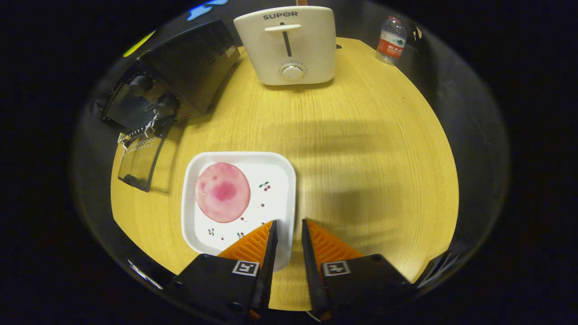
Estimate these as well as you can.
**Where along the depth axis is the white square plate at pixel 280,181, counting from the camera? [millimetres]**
166 mm

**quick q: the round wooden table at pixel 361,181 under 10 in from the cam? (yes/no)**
yes

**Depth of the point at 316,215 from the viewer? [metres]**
0.144 m

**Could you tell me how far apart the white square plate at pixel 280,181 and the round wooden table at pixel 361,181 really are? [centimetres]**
9.3 cm

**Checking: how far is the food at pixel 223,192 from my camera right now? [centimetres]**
16.2 cm

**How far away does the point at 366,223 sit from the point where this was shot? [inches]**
5.2 in

